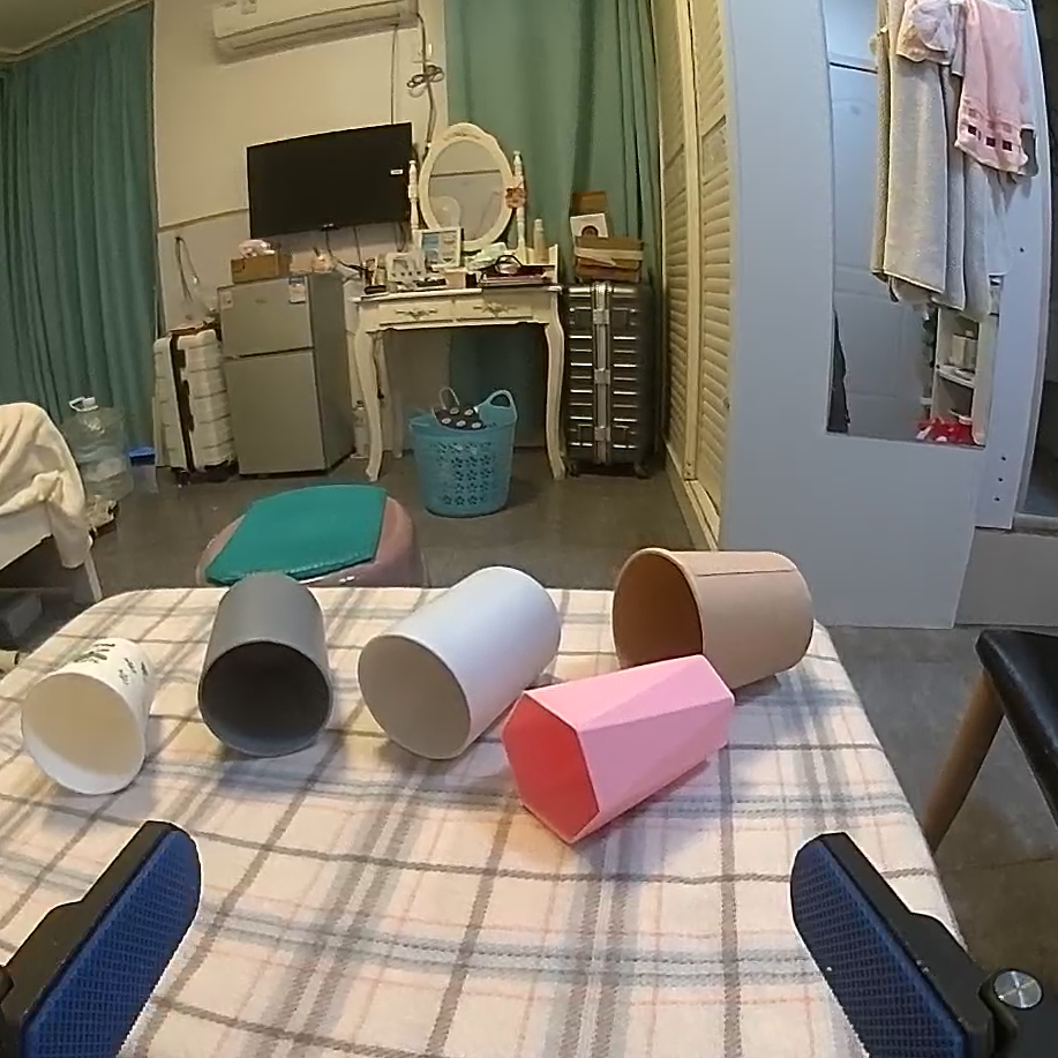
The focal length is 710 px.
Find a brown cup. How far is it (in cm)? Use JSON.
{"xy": [714, 616], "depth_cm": 34.6}
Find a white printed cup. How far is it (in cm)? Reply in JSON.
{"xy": [90, 717], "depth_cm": 32.5}
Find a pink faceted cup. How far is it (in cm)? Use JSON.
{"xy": [615, 744], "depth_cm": 28.4}
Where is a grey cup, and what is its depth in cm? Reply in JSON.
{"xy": [268, 682], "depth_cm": 40.3}
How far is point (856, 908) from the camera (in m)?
0.083
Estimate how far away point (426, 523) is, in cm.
222.3
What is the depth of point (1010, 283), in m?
1.080
